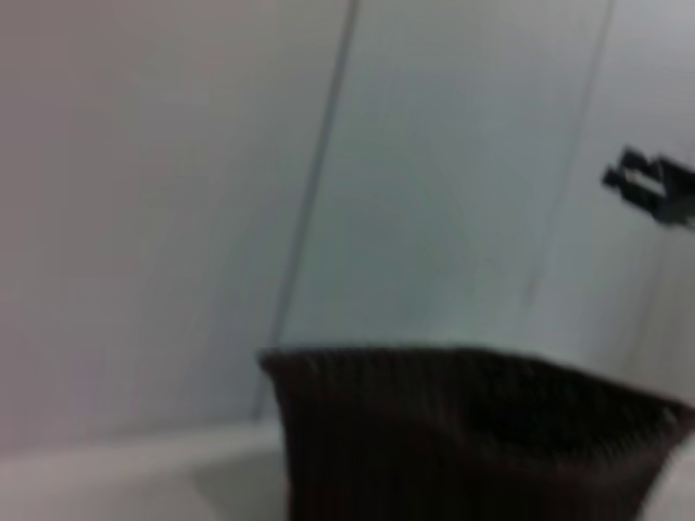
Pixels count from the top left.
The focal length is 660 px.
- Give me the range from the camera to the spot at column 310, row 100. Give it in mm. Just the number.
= 563
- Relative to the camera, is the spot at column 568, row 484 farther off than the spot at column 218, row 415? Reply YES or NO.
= NO
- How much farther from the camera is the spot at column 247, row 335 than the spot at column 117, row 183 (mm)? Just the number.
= 110
